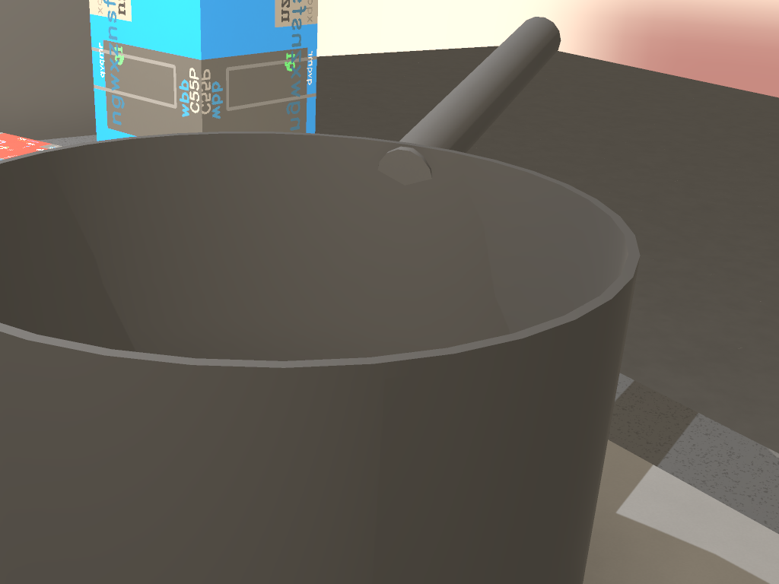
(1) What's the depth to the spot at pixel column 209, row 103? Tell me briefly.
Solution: Somewhere near 42.0 cm.
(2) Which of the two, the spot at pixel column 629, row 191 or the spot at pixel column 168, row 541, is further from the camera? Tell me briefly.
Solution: Probably the spot at pixel column 629, row 191.
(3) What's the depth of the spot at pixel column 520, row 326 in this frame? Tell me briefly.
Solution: Close to 35.9 cm.
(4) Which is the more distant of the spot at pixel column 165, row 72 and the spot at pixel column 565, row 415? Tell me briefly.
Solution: That would be the spot at pixel column 165, row 72.
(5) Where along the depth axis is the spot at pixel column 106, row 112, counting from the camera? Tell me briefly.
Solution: 45.9 cm.
